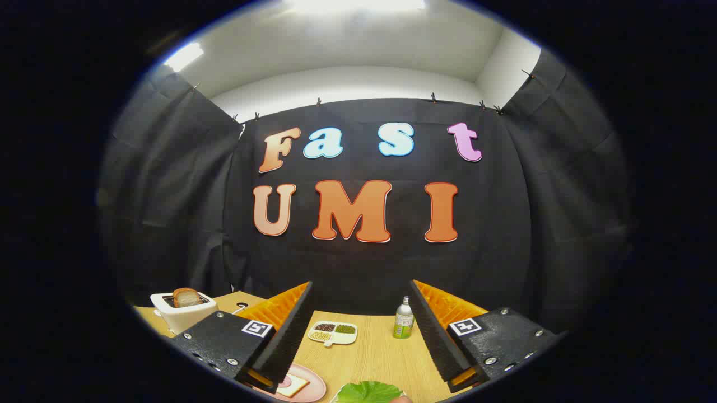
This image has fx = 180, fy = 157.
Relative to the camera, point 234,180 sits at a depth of 106 cm.
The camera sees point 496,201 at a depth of 78 cm.
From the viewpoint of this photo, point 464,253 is 75 cm away.
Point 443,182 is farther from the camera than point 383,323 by 26 cm.
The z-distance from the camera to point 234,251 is 96 cm.
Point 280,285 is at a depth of 87 cm.
